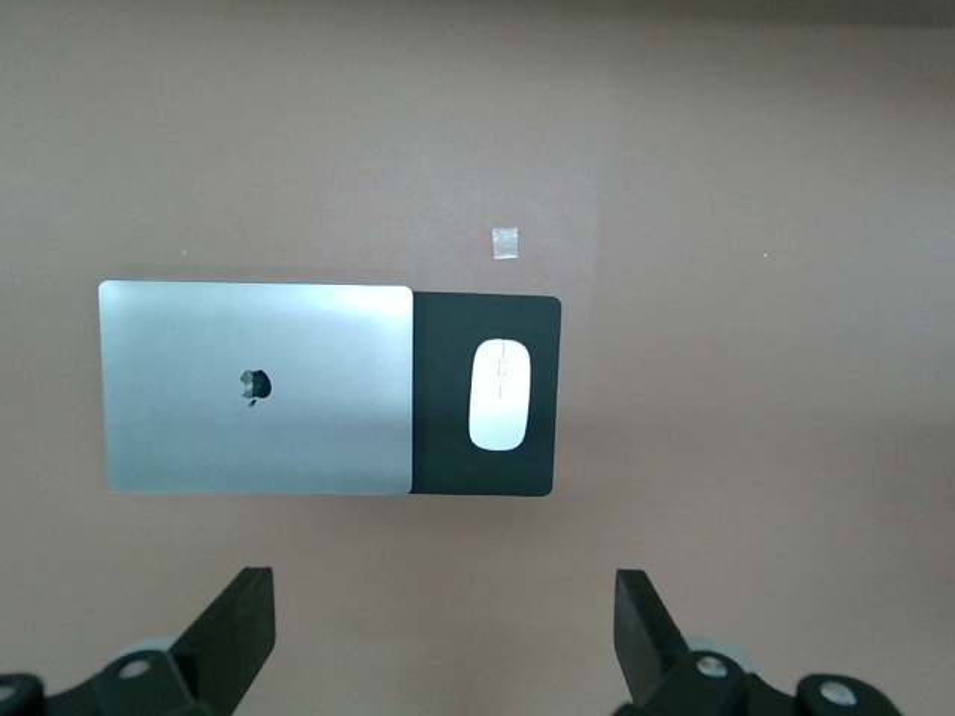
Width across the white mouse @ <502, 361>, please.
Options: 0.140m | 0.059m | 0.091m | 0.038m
0.059m
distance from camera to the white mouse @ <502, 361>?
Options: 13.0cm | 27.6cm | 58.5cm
58.5cm
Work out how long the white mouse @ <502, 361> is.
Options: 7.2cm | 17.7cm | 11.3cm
11.3cm
